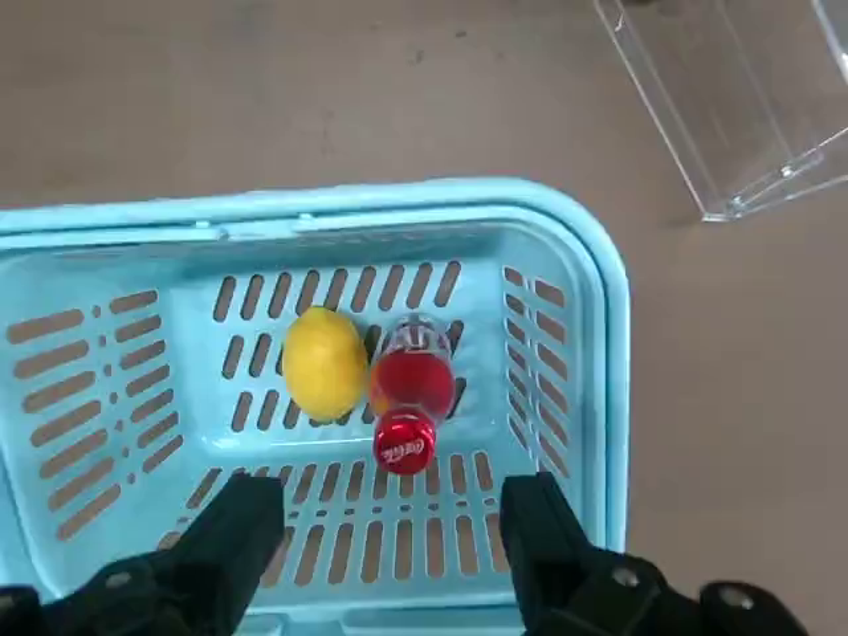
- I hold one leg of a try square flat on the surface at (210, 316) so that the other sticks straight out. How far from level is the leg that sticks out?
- 85 deg
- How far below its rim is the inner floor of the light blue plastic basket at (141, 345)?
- 7.0 in
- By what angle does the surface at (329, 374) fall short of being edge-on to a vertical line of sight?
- 76 deg
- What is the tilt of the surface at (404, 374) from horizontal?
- 70 deg
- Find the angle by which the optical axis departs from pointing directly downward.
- 12 deg
